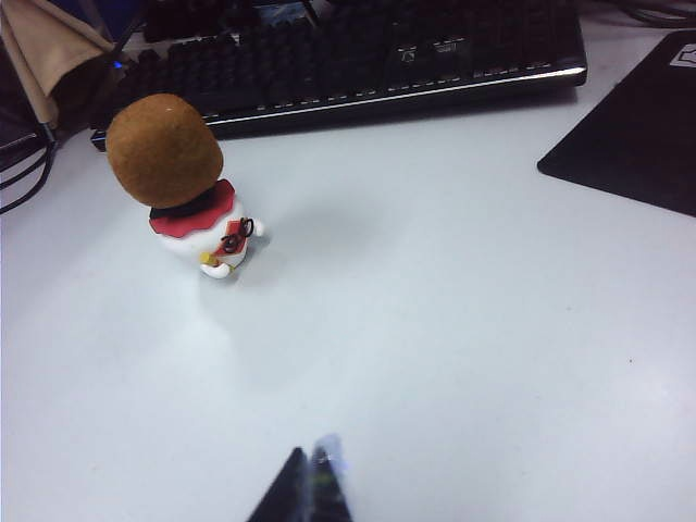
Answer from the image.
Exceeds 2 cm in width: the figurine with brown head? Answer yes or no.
yes
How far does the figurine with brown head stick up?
10.6 cm
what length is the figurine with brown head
10.4 cm
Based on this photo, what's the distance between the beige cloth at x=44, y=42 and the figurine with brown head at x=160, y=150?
33.1 cm
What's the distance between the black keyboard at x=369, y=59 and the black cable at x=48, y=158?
33.2 cm
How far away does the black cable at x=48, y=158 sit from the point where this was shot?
49.1 cm
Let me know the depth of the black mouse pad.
31.3 cm
